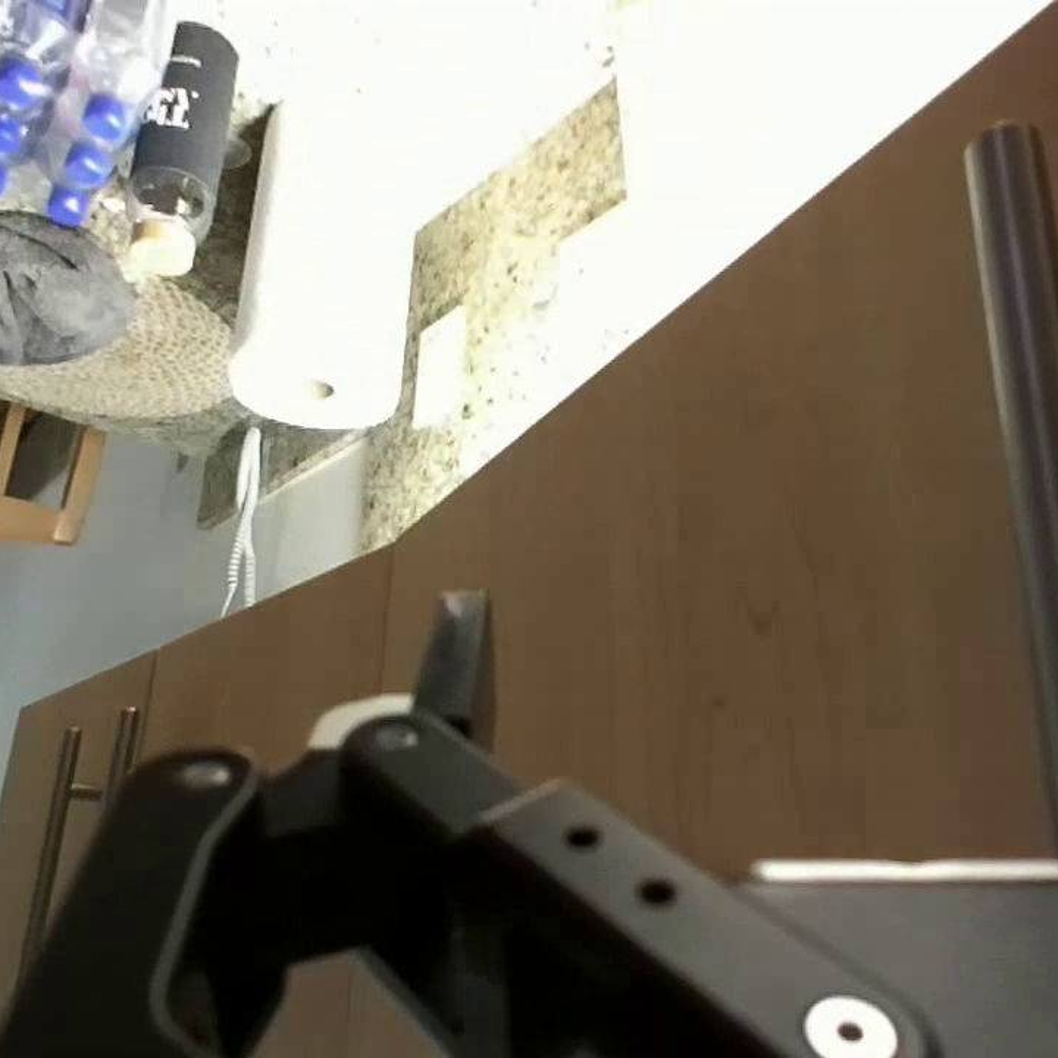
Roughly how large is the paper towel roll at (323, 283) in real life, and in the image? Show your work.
True size ≈ 32.1 cm
Edge pixels: (310, 427), (342, 97)
Size in the image = √((342 - 310)² + (427 - 97)²) = 332 px
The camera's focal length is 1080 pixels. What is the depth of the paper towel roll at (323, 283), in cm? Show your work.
Distance from the camera = focal length · true size / size in the image = 1080 · 32.1 / 332 = 104.4 cm
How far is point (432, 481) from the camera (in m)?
1.072
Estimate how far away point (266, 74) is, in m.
1.021
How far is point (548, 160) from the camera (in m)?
1.063
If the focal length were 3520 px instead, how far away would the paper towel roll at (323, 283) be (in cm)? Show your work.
Distance from the camera = focal length · true size / size in the image = 3520 · 32.1 / 332 = 340.3 cm
